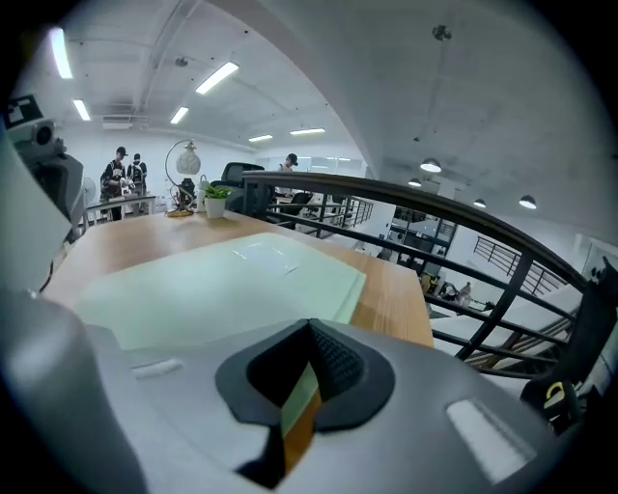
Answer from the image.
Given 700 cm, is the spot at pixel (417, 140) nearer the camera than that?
yes
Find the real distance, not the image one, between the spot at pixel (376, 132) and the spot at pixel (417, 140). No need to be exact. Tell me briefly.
Straight-line distance, the spot at pixel (376, 132) to the spot at pixel (417, 140): 167 cm.
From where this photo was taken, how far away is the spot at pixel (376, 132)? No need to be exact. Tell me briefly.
Measured from the camera, the spot at pixel (376, 132) is 291 cm away.
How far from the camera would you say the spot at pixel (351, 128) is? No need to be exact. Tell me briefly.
The range from the camera to the spot at pixel (351, 128) is 210 cm.
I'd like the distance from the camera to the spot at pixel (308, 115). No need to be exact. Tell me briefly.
From where the picture was taken, the spot at pixel (308, 115) is about 391 cm away.
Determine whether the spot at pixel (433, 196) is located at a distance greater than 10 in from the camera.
yes
